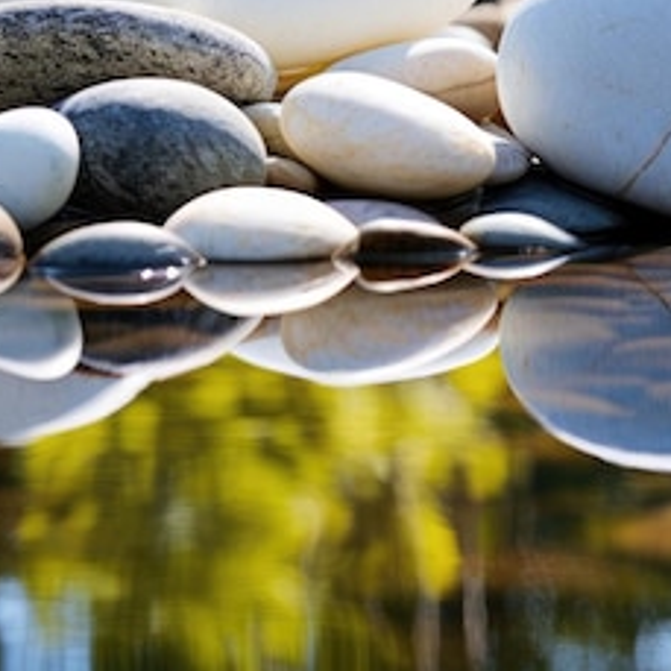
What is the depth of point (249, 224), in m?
3.340
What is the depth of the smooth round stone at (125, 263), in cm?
324.8
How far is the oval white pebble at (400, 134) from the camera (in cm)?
354.9
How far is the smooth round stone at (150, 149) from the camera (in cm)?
349.0
